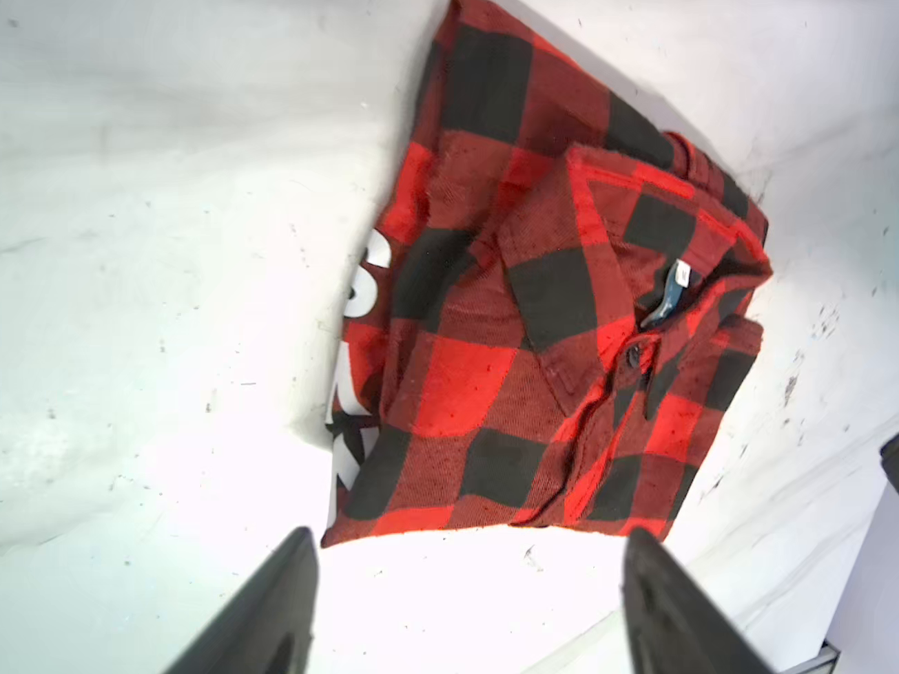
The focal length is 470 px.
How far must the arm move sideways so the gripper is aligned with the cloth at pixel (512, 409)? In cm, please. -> Right by 1.7 cm.
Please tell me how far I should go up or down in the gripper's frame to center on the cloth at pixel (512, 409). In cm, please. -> Down by 4.7 cm.
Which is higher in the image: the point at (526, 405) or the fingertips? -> The point at (526, 405).
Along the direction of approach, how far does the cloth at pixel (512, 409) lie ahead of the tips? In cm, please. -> ~9.8 cm.
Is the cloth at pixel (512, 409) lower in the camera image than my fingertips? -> No.
